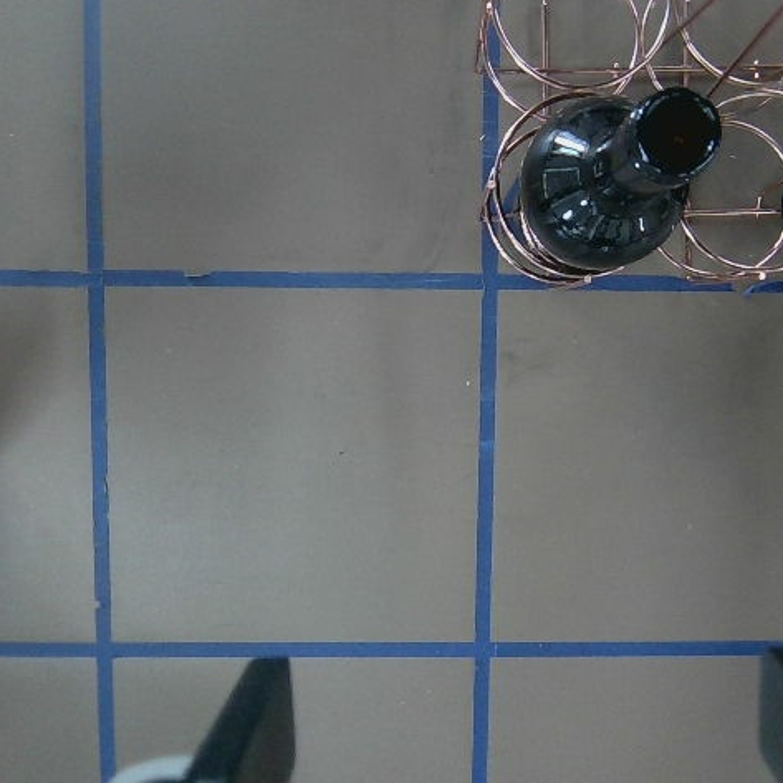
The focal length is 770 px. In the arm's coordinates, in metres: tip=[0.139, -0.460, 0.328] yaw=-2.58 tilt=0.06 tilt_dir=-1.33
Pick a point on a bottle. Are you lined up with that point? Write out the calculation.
Bottle: at (613, 163)
Going straight down, the gripper lands at: (474, 460)
Error right in the picture ~ 0.043 m
Error up in the picture ~ 0.132 m
Picture right, in the arm's axes = (cos(yaw), sin(yaw)) = (cos(-2.58), sin(-2.58)) = (-0.846, -0.533)
Picture up, in the arm's axes = (-sin(yaw), cos(yaw)) = (0.533, -0.846)
Move = error right * picture right + error up * picture up = 0.043 * (-0.846, -0.533) + 0.132 * (0.533, -0.846) = (0.034, -0.135) m
New position = tip + move = (0.139, -0.460) + (0.034, -0.135) = (0.173, -0.595) m
Length of the move = sqrt(0.034**2 + (-0.135)**2) = 0.139 m
Lined up (within 0.02 m)? 0.139 >= 0.02, so no
